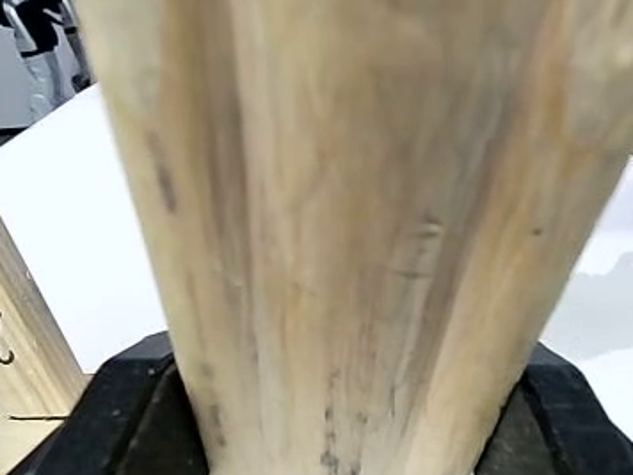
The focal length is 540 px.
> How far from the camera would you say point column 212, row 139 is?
2 inches
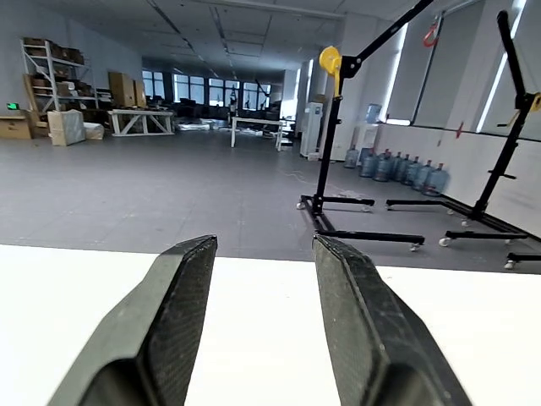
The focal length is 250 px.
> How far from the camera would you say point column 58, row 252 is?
14 inches
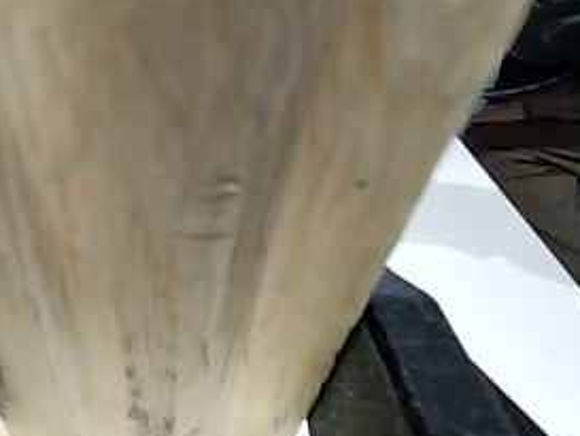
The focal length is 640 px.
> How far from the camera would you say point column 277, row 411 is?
3 inches
